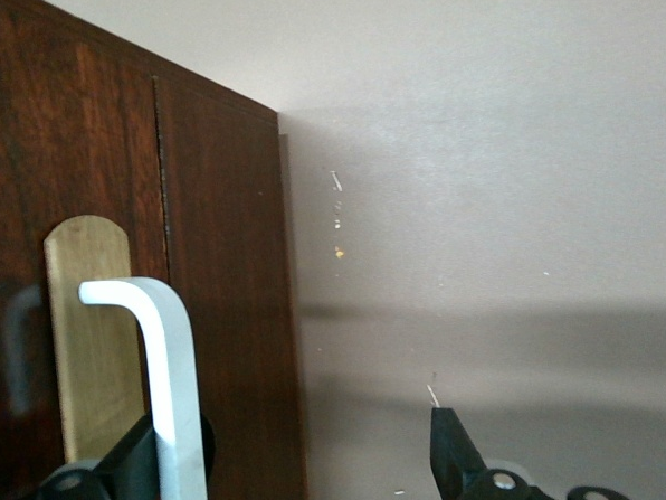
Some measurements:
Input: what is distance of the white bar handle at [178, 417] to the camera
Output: 5.1 inches
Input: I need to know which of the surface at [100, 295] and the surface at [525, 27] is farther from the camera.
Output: The surface at [525, 27]
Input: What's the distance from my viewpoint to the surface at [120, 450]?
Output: 4.7 inches
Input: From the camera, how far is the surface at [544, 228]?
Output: 8.9 inches
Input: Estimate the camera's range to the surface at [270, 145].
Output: 10.5 inches
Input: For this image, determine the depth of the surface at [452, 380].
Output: 9.8 inches
